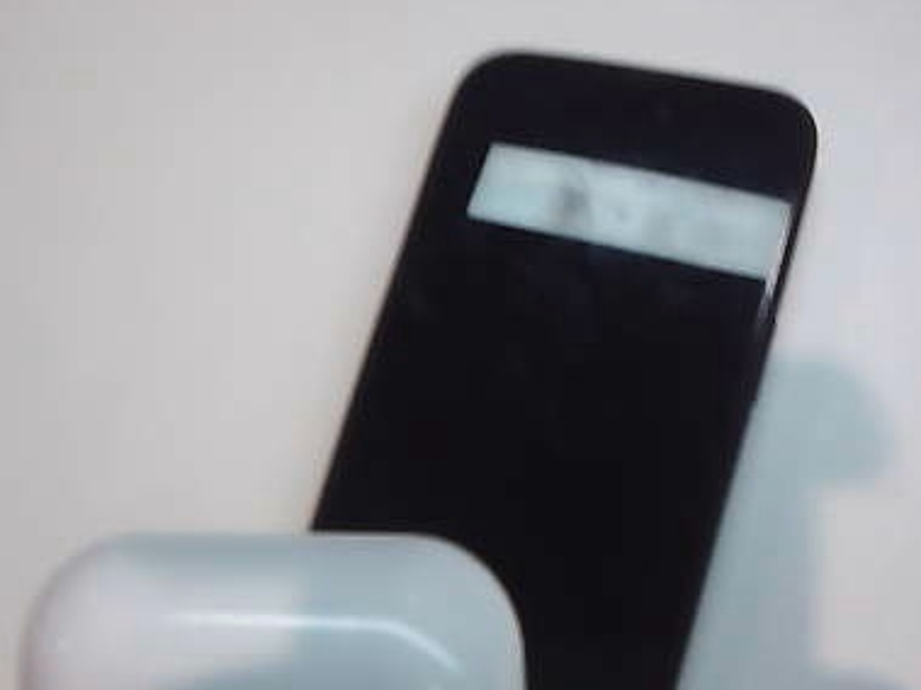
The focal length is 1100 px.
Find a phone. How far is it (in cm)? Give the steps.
Pixel: (550, 406)
Endpoints: (366, 362), (735, 459)
Size in pixels = √((735 - 366)² + (459 - 362)²) = 382 px
True size ≈ 8.0 cm
Depth = focal length · true size / size in pixels = 1100 · 8.0 / 382 = 23.0 cm
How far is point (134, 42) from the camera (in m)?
0.296
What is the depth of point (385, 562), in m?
0.092
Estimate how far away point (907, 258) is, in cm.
22.8
